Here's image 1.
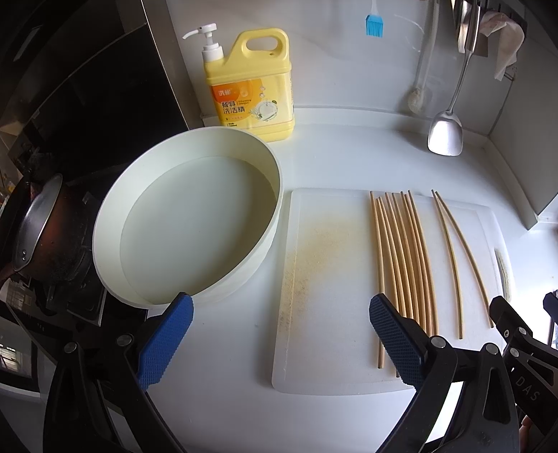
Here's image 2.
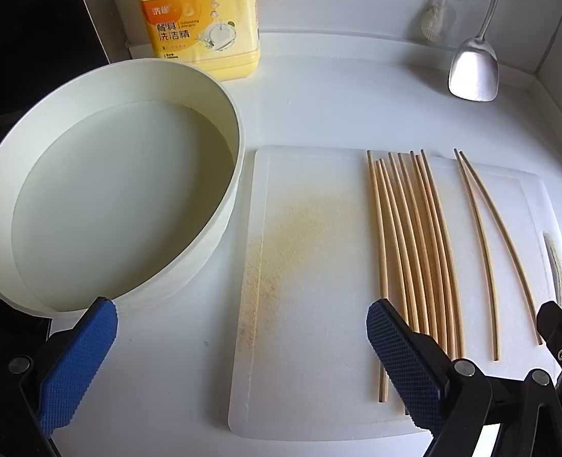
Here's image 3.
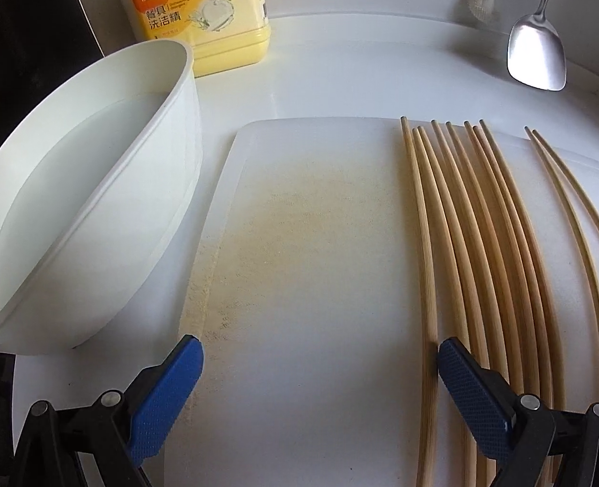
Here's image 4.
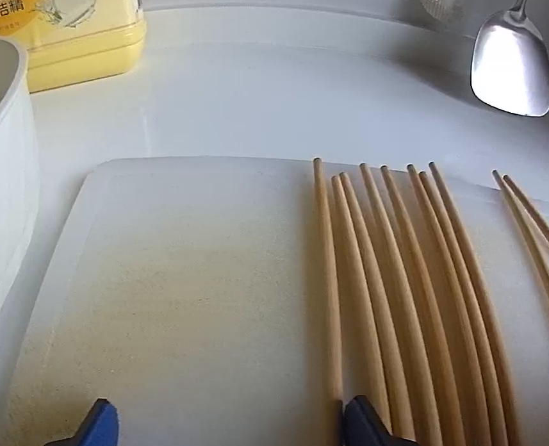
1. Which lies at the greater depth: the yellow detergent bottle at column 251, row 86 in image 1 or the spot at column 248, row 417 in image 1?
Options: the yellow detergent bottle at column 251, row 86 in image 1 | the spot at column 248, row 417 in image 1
the yellow detergent bottle at column 251, row 86 in image 1
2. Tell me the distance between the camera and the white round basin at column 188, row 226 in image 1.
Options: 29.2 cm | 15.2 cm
29.2 cm
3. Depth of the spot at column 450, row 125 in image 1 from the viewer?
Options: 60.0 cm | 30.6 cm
30.6 cm
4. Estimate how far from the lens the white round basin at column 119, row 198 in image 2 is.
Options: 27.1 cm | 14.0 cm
27.1 cm
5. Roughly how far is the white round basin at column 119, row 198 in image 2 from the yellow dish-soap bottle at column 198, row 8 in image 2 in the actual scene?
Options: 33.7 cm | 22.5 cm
22.5 cm
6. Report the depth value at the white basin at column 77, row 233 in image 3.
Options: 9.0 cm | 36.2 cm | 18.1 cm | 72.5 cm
9.0 cm
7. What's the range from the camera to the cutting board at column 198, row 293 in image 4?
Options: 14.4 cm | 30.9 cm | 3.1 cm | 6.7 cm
14.4 cm
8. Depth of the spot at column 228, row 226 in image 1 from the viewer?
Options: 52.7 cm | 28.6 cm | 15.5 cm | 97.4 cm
28.6 cm
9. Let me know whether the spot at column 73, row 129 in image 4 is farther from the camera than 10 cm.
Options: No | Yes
Yes
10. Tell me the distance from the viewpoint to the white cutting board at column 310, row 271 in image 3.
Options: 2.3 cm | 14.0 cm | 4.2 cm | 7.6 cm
14.0 cm
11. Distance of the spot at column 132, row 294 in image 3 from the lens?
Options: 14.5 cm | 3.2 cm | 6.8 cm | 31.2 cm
14.5 cm
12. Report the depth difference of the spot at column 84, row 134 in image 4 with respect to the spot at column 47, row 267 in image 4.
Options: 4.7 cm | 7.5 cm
7.5 cm
